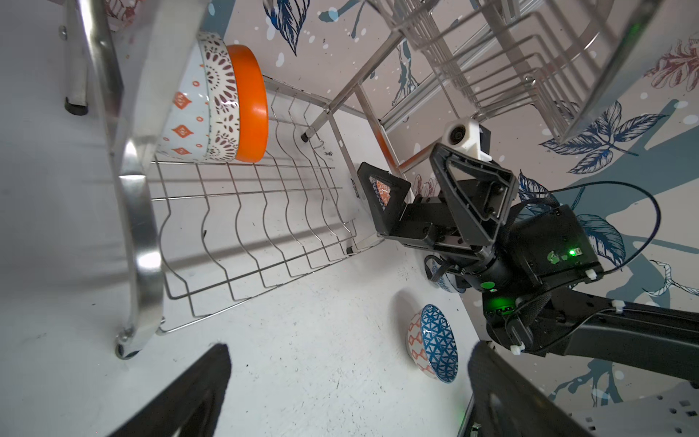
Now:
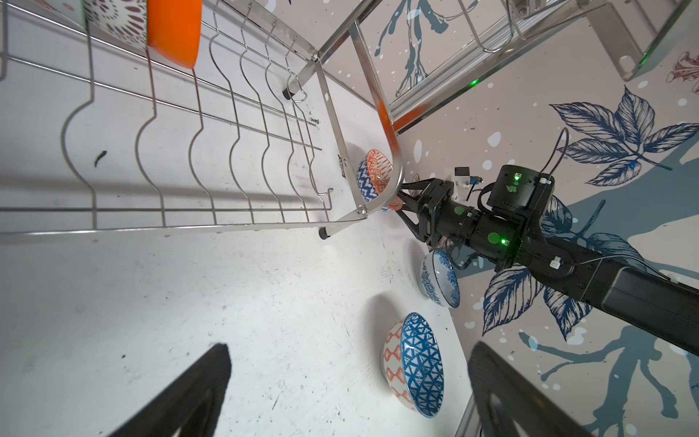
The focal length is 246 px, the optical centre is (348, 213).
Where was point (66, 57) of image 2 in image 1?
[170, 168]
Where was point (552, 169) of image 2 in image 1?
[536, 163]
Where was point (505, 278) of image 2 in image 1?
hidden
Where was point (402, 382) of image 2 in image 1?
[424, 359]
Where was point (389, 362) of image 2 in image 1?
[413, 346]
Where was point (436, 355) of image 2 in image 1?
[449, 335]
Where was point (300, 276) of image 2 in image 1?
[339, 290]
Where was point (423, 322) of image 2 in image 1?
[436, 311]
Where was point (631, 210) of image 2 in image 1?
[607, 192]
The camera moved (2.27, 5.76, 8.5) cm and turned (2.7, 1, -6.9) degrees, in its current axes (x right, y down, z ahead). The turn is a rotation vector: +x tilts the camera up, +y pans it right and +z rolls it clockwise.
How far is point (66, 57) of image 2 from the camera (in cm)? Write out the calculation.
Same point in image 1: (170, 168)
Lens distortion: small, but non-square pixels can throw off triangulation
Depth ≈ 19.7 cm
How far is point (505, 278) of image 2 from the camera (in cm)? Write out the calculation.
Same point in image 1: hidden, so can't triangulate
Depth ≈ 60.7 cm
